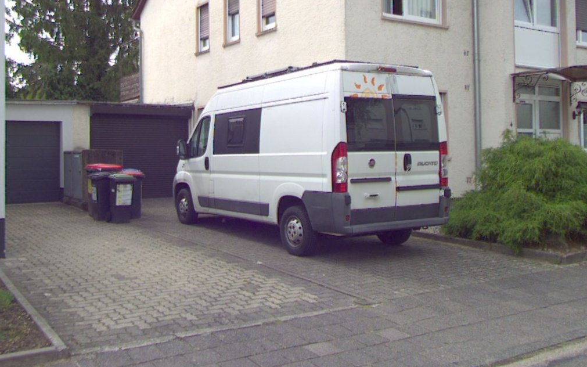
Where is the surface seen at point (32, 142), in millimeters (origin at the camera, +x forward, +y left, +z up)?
(13593, 6503, 955)

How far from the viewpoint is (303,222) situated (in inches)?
313

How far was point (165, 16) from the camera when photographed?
1737 cm

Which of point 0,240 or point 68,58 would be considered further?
point 68,58

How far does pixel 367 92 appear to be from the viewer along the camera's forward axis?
7600 mm

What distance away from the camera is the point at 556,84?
14723 mm

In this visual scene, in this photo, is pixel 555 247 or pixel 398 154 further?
pixel 555 247

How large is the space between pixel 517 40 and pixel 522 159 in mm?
4970

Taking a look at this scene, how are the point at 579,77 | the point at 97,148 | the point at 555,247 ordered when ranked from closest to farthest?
1. the point at 555,247
2. the point at 97,148
3. the point at 579,77

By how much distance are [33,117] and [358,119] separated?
931 cm

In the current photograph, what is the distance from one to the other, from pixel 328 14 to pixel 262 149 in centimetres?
426

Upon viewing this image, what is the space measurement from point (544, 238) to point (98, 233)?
22.3ft

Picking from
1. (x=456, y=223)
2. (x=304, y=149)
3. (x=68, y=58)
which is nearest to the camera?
(x=304, y=149)

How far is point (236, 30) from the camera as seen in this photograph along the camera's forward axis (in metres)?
14.6

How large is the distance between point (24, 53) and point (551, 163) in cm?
2794

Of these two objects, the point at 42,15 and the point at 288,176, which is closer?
the point at 288,176

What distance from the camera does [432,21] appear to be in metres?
12.5

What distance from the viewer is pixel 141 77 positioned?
738 inches

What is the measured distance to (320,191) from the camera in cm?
755

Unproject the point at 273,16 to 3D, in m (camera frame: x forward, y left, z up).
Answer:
(13.71, 0.48, 3.86)

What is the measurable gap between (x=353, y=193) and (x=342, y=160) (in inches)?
16.3

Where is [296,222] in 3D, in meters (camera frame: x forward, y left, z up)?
(8.01, -0.01, -0.51)

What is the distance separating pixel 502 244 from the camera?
889cm
